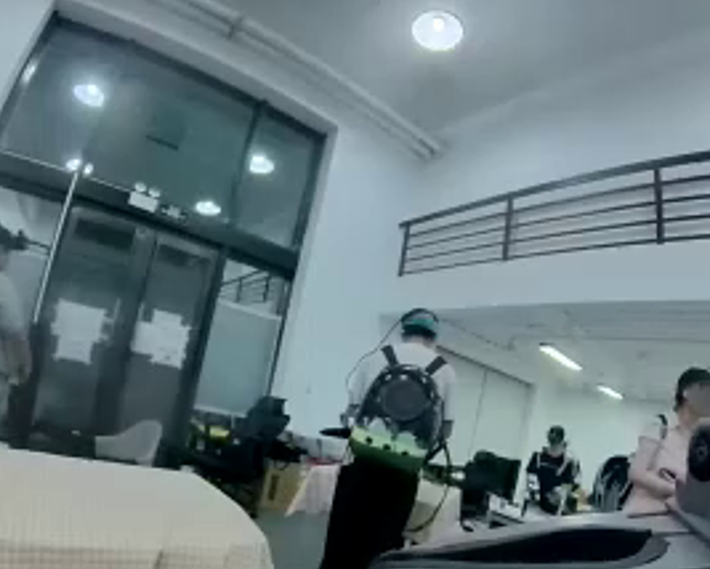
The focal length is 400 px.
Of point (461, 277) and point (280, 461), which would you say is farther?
point (461, 277)

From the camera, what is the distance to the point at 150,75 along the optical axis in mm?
4040

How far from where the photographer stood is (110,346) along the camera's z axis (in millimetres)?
3436

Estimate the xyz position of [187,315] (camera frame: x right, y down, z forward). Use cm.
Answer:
(-173.6, 27.6, 396.6)

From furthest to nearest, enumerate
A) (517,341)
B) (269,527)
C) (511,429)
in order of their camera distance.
1. (511,429)
2. (517,341)
3. (269,527)

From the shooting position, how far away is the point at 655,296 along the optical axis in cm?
288.8

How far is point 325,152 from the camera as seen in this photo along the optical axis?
5185mm

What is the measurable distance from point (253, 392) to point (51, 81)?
402.2cm

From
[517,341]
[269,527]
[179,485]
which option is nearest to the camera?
[179,485]

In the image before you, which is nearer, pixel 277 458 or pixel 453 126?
pixel 277 458

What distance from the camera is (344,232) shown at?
4.987 m

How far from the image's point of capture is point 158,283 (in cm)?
382.5

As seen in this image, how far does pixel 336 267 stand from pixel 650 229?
319.9 centimetres

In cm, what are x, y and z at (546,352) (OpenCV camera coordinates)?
(241.1, 76.9, 485.9)

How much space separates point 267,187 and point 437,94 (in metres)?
2.336

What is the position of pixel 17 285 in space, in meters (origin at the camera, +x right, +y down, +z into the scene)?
(-3.058, -0.141, 2.974)

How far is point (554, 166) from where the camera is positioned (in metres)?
4.072

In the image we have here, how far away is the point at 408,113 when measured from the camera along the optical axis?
5293 mm

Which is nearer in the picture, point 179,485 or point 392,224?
point 179,485

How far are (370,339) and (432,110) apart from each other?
3003mm

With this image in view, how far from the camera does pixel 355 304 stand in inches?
194.67

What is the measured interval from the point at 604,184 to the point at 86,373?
17.001ft

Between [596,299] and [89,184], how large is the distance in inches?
185.05
